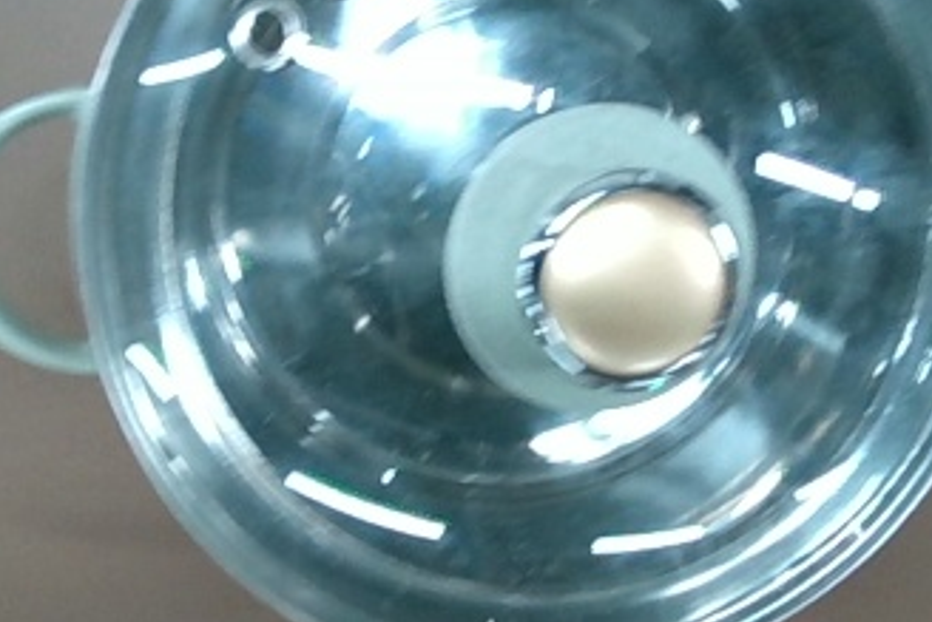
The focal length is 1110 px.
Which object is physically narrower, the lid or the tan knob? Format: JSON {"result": "tan knob"}
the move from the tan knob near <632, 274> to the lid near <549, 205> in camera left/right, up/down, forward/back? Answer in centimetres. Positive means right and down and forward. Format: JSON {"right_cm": -1.6, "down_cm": -1.5, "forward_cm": 0.9}
